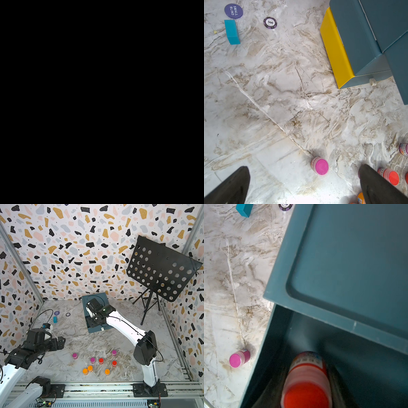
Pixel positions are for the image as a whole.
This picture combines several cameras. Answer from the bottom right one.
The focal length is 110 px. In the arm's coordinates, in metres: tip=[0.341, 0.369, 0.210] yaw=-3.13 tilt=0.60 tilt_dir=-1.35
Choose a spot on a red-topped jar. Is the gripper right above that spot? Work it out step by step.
Red-topped jar: at (305, 395)
Going straight down, the gripper lands at: (308, 370)
Gap right in the image ≈ 0.003 m
Gap up in the image ≈ -0.001 m
Image right, in the arm's axes = (cos(yaw), sin(yaw)) = (cos(-3.13), sin(-3.13)) = (-1.000, -0.012)
Image up, in the arm's axes = (-sin(yaw), cos(yaw)) = (0.012, -1.000)
Move = gap right × image right + gap up × image up = 0.003 × (-1.000, -0.012) + (-0.001) × (0.012, -1.000) = (-0.003, 0.001) m
New position = tip + move = (0.341, 0.369) + (-0.003, 0.001) = (0.338, 0.370) m
Distance to move = √((-0.003)² + 0.001²) = 0.003 m
Lined up (within 0.02 m)? 0.003 < 0.02, so yes
